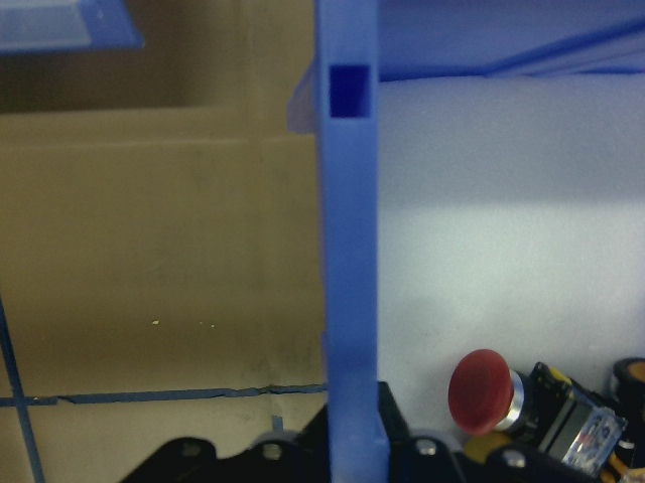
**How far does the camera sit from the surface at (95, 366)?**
around 425 mm

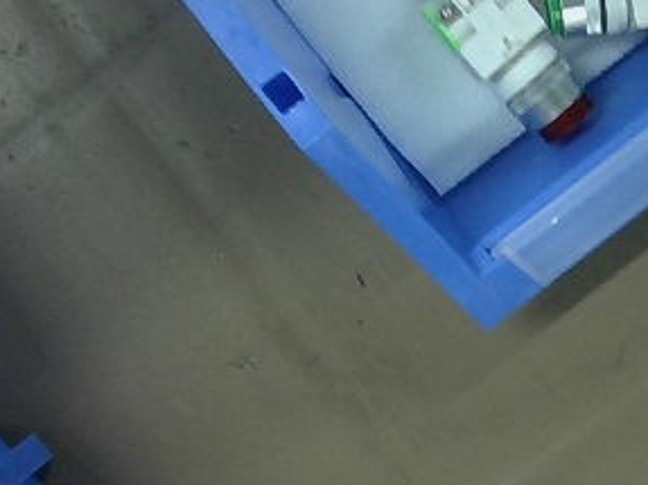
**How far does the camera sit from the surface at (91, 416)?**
around 470 mm

